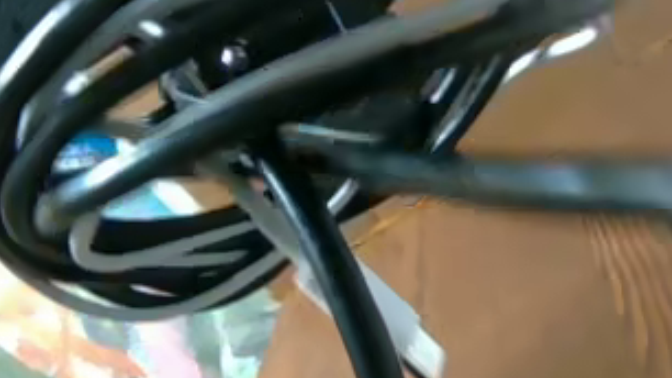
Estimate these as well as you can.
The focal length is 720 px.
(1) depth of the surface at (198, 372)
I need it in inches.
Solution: I'd say 46.4in.
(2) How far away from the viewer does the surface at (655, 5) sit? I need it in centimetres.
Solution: 86.3cm or so.
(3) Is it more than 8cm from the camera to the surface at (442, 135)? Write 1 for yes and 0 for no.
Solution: 1
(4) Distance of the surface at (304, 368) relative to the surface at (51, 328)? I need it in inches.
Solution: Roughly 20.8in in a straight line.
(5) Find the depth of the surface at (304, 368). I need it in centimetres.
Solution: Around 82.7cm.
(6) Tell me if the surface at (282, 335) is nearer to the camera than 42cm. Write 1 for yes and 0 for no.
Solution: 0
